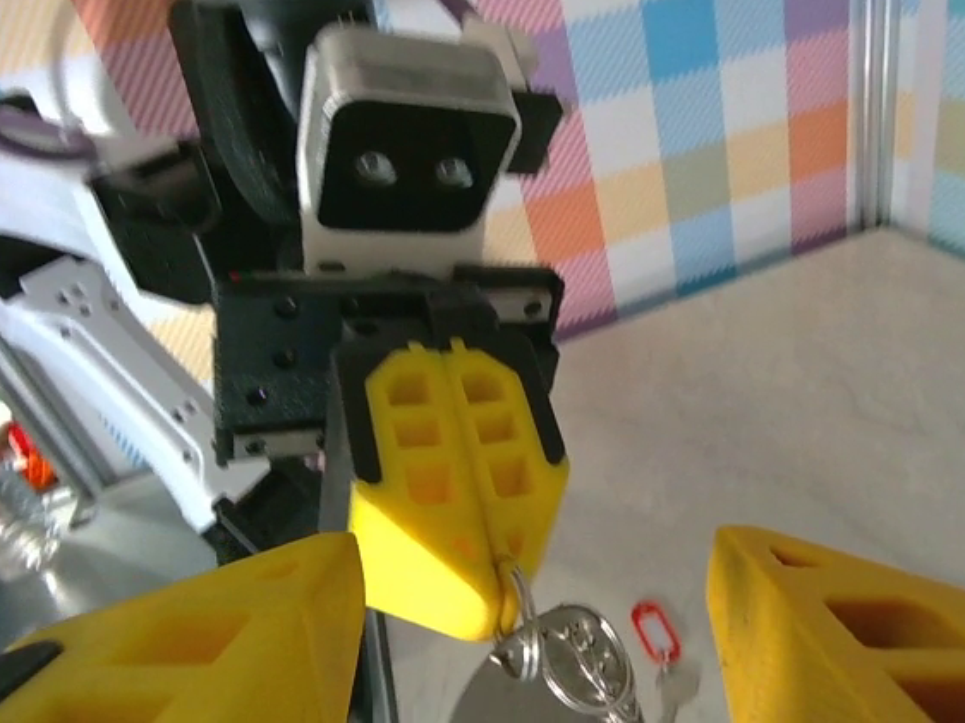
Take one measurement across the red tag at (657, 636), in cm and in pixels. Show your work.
Real span ≈ 4.6 cm
Endpoints: (640, 602), (671, 663)
Span in the image = √((671 - 640)² + (663 - 602)²) = 68 px
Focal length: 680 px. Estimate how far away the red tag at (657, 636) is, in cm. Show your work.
Depth = focal length × real span / span in the image = 680 × 4.6 / 68 = 46.0 cm
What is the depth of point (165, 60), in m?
0.62
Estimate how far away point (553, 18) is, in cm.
69.9
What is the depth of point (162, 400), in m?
0.44
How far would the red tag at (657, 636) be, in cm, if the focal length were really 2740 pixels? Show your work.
Depth = focal length × real span / span in the image = 2740 × 4.6 / 68 = 185.4 cm
